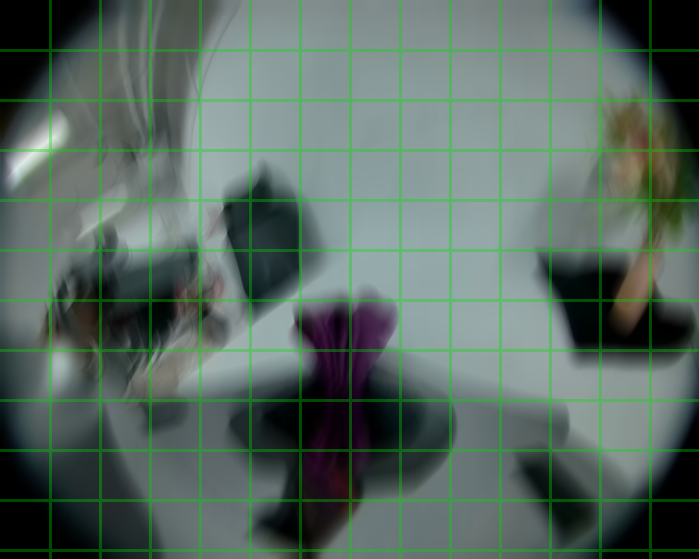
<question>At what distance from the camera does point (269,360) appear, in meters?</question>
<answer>0.236 meters, roughly.</answer>
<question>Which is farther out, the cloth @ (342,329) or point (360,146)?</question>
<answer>It's point (360,146).</answer>
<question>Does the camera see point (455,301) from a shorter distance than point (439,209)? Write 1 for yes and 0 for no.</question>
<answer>1</answer>
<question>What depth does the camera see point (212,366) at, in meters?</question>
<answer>Estimated at 0.244 meters.</answer>
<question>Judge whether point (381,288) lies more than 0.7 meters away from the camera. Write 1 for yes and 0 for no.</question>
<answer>0</answer>
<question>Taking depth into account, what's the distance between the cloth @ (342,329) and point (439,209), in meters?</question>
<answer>Somewhere around 0.363 meters.</answer>
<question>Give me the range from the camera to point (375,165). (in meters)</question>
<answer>It's 0.354 meters away.</answer>
